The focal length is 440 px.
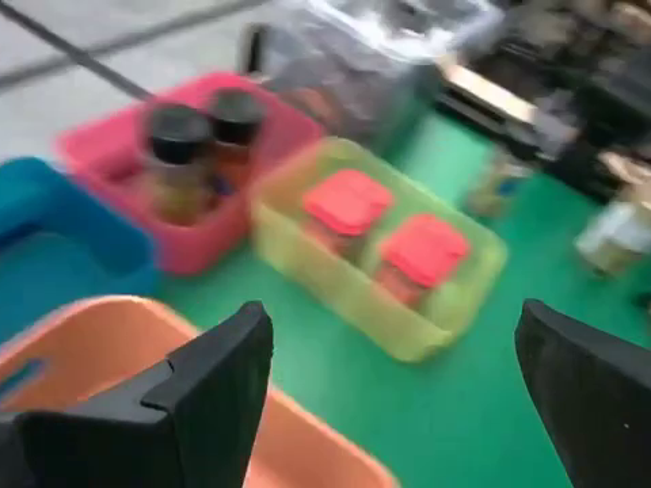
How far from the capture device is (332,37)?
408mm

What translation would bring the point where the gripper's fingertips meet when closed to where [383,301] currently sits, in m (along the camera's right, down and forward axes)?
(0.025, 0.021, 0.203)

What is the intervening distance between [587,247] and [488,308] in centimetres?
15.8

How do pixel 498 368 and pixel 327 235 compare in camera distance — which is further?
pixel 498 368

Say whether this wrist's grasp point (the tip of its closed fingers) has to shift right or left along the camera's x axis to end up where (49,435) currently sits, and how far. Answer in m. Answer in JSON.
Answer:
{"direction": "left", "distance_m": 0.041}

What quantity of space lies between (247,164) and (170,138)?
75 millimetres

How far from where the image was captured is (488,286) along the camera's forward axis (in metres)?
0.427

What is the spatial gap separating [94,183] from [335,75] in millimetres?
242

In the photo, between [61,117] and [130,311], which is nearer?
[130,311]

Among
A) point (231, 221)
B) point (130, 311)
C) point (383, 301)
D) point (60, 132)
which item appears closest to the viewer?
point (130, 311)

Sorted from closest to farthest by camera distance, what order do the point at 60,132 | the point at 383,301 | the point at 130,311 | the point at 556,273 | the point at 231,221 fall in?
the point at 130,311 < the point at 383,301 < the point at 231,221 < the point at 556,273 < the point at 60,132

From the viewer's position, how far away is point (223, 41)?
87.72 inches

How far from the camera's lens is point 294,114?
16.45 inches

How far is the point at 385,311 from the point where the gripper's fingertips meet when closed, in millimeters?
213

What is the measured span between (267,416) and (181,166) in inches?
6.91

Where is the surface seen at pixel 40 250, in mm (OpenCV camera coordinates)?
(-209, 5, 334)

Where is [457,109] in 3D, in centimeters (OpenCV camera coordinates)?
(19.1, -19.4, 62.2)

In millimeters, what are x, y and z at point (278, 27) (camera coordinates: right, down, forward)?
(-46, -218, 446)

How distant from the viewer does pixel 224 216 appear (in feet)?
1.073

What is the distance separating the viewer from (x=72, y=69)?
1.812m

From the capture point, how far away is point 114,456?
4.8 cm

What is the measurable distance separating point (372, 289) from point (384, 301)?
1.2 cm

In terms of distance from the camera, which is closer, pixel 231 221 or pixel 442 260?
pixel 442 260

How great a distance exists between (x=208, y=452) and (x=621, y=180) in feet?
2.222

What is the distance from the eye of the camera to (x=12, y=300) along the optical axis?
308 millimetres

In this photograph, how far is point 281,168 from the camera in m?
0.360

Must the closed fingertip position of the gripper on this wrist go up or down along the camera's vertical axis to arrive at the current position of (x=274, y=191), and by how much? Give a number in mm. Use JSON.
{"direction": "up", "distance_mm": 63}
